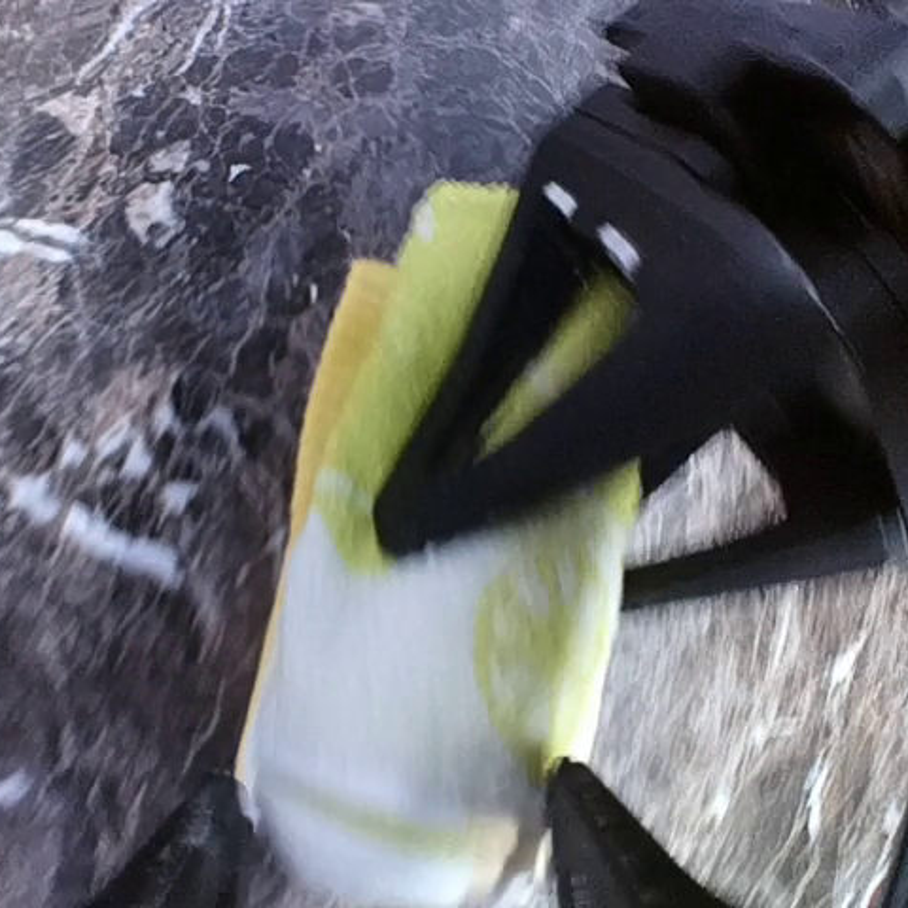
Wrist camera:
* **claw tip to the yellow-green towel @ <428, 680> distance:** 2.1 cm
